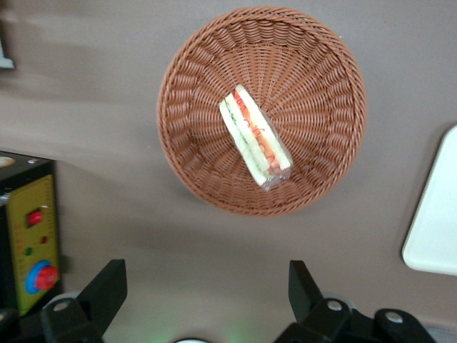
How far in the gripper's pointing direction does the basket at column 315, row 64 lie beyond the fingertips?
A. 14.7 inches
B. 10.5 inches
B.
To get the basket at column 315, row 64 straight ahead of the gripper, up or down in its camera view?
A. up
B. down
A.
State the lateral offset of the basket at column 315, row 64 with respect to the gripper tips.
A. 5.4 inches right
B. 5.4 inches left
A.
